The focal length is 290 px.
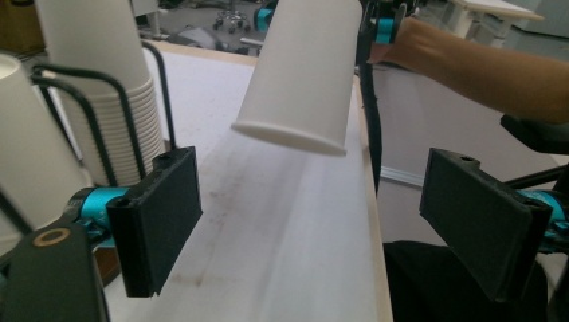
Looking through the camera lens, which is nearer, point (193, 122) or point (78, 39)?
point (78, 39)

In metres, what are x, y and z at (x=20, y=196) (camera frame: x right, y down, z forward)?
(-0.152, 0.020, 0.167)

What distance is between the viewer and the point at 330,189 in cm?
33.2

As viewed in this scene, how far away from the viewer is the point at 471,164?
82 millimetres

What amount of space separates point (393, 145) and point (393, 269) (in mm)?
1471

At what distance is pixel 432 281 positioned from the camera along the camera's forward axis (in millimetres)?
378

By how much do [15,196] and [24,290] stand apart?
16.0cm

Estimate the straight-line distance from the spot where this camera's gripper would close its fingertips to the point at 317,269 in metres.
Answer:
0.162

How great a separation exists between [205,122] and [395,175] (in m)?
1.311

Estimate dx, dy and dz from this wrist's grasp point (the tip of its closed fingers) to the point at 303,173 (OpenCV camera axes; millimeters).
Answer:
(13, 8, 236)

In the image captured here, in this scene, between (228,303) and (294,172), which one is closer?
(228,303)

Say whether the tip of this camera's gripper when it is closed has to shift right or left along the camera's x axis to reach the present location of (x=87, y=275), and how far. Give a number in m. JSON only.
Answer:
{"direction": "left", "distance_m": 0.045}

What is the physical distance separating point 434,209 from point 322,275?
0.573 ft

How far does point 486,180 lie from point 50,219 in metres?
0.232

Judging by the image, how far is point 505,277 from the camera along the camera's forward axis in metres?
0.064

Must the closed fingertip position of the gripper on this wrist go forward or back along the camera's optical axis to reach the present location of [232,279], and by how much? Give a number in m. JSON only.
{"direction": "forward", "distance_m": 0.118}

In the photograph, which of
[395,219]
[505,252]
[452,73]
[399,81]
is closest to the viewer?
[505,252]

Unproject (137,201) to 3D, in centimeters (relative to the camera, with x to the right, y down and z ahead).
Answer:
(-3.4, 0.9, 6.8)

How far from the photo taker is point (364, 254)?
0.268 m

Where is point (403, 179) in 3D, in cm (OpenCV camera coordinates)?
(61.1, 9.2, 149.9)

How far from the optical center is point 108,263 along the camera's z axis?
0.214 meters

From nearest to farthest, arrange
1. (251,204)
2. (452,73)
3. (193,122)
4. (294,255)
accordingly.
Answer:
(294,255), (251,204), (452,73), (193,122)

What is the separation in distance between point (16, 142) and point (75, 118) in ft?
0.225

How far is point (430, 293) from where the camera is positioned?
36.5cm

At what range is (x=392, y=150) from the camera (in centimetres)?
171.4

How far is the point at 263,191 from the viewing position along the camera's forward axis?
1.040 feet

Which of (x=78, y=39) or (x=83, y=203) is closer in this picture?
(x=83, y=203)
